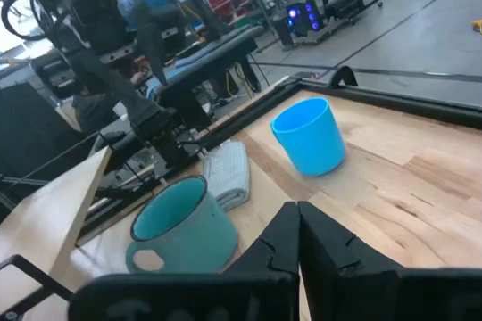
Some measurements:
Which way do you tap the blue mug at 304,115, left or right in this view, to open the gap between it and the teal mug at 183,228? Answer: Right
If someone at the camera is told to take the rightmost of the two, which do they pick, the teal mug at 183,228 or the blue mug at 304,115? Answer: The blue mug
